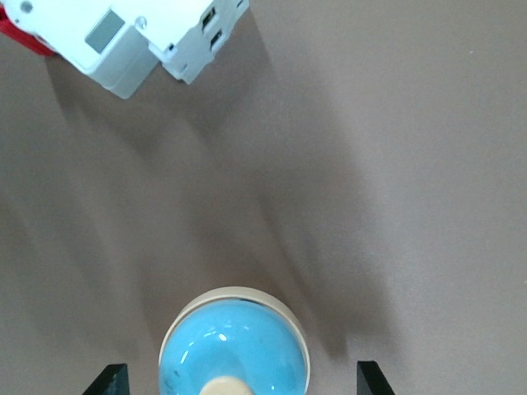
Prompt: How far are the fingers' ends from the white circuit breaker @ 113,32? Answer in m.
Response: 0.137

